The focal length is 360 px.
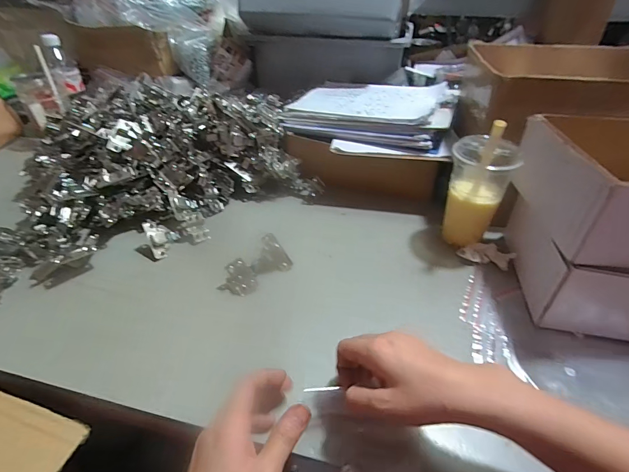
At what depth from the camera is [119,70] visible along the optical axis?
0.893 meters

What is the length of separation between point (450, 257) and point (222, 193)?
0.415m

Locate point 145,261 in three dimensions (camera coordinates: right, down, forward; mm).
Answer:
(-259, 39, 544)

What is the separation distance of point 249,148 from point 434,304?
0.435 m

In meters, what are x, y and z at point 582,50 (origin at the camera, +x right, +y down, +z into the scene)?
(0.448, -0.311, 0.595)

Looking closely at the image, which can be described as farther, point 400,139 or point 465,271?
point 400,139

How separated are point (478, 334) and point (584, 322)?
12.2 centimetres

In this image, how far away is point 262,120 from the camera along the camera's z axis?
0.657 meters

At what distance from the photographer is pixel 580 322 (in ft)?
1.402

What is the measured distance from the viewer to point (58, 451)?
1.129 ft

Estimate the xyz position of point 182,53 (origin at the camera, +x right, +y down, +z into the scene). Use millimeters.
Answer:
(-318, -439, 855)

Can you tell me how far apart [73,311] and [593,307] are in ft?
2.122

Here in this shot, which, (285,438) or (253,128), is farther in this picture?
(253,128)

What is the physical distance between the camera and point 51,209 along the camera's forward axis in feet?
1.777

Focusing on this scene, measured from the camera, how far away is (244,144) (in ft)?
2.199

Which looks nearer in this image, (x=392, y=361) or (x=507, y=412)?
(x=507, y=412)

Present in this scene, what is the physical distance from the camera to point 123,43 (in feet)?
2.879

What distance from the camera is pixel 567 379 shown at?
395 mm

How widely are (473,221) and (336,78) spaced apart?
52.9 cm

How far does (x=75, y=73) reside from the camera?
0.843 metres

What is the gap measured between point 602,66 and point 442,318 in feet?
1.646

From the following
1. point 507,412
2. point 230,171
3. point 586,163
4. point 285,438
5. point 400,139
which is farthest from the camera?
point 230,171

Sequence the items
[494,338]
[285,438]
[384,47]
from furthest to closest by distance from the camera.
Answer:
1. [384,47]
2. [494,338]
3. [285,438]
